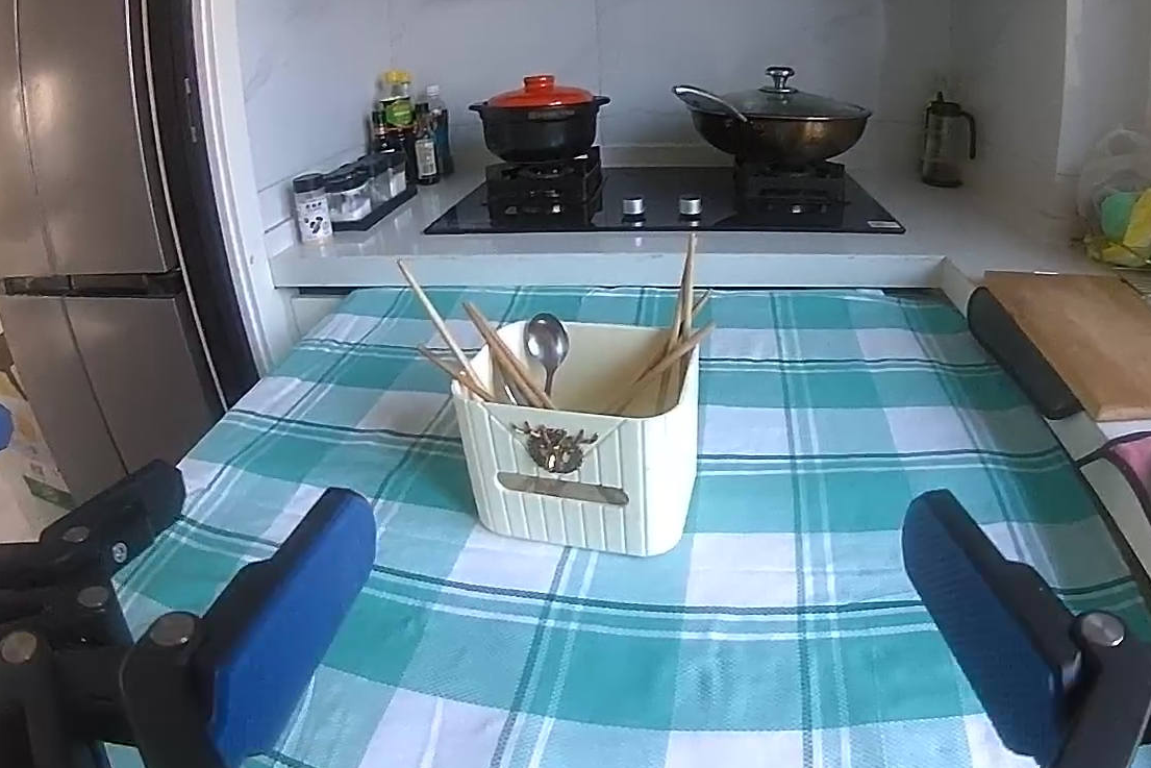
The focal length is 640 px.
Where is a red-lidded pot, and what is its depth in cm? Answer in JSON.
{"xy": [534, 124], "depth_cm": 105.0}
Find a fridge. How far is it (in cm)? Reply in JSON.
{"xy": [124, 369], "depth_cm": 97.6}
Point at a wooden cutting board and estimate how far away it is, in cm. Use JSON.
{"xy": [1096, 330], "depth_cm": 55.5}
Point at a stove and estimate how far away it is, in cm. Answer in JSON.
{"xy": [575, 195], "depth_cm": 110.1}
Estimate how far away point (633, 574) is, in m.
0.43
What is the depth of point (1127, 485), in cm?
37.2
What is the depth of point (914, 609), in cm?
37.4
